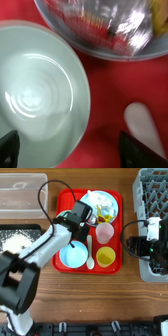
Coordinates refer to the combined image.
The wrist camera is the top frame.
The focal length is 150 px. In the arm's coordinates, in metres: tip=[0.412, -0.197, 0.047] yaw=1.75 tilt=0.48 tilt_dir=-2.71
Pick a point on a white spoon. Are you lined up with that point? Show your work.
White spoon: at (144, 126)
Where the gripper would land: (74, 123)
Error right in the image ≈ 0.065 m
Error up in the image ≈ -0.005 m
Image right, in the arm's axes = (cos(yaw), sin(yaw)) = (cos(1.75), sin(1.75)) = (-0.178, 0.984)
Image up, in the arm's axes = (-sin(yaw), cos(yaw)) = (-0.984, -0.178)
Move = error right · image right + error up · image up = 0.065 · (-0.178, 0.984) + (-0.005) · (-0.984, -0.178) = (-0.007, 0.065) m
Target = tip + move = (0.412, -0.197) + (-0.007, 0.065) = (0.405, -0.132) m
Distance to move = √((-0.007)² + 0.065²) = 0.065 m
Lined up (within 0.02 m)? 0.065 ≥ 0.02, so no
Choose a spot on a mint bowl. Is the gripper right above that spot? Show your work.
Mint bowl: at (18, 93)
Where the gripper would land: (74, 123)
Error right in the image ≈ -0.064 m
Error up in the image ≈ 0.025 m
Image right, in the arm's axes = (cos(yaw), sin(yaw)) = (cos(1.75), sin(1.75)) = (-0.178, 0.984)
Image up, in the arm's axes = (-sin(yaw), cos(yaw)) = (-0.984, -0.178)
Move = error right · image right + error up · image up = -0.064 · (-0.178, 0.984) + 0.025 · (-0.984, -0.178) = (-0.013, -0.067) m
Target = tip + move = (0.412, -0.197) + (-0.013, -0.067) = (0.399, -0.264) m
Distance to move = √((-0.013)² + (-0.067)²) = 0.068 m
Lined up (within 0.02 m)? 0.068 ≥ 0.02, so no
